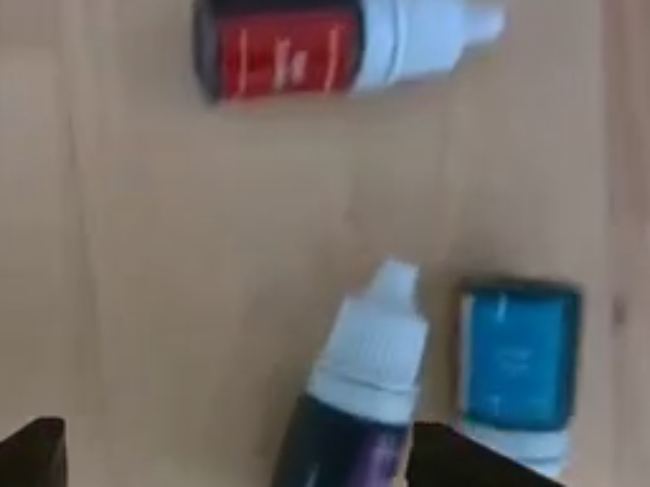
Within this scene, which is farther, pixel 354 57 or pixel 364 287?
pixel 364 287

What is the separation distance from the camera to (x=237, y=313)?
0.148m

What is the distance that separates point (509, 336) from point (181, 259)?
0.059 meters

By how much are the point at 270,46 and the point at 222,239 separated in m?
0.036

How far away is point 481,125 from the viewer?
0.160 m

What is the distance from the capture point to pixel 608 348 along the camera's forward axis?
0.170 meters

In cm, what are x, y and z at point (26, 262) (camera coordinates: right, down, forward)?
(-5.2, 0.3, 13.7)

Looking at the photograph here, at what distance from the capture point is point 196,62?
0.457 ft

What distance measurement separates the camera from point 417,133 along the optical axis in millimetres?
157

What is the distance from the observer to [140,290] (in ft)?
0.468

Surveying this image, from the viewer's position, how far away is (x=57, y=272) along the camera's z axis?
13.8cm

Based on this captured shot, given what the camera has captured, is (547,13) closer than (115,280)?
No

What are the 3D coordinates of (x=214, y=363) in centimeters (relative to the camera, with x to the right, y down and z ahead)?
(-2.0, 2.2, 14.7)

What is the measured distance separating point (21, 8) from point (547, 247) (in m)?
0.105

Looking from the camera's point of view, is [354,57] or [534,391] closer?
[354,57]

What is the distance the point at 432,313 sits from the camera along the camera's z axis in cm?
15.9

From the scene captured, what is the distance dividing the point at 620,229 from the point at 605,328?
0.019 meters

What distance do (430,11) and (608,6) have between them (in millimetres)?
45

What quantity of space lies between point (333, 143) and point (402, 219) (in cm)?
1.9

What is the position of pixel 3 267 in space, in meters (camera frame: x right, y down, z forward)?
(-0.056, 0.004, 0.135)

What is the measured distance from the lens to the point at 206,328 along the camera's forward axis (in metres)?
0.147
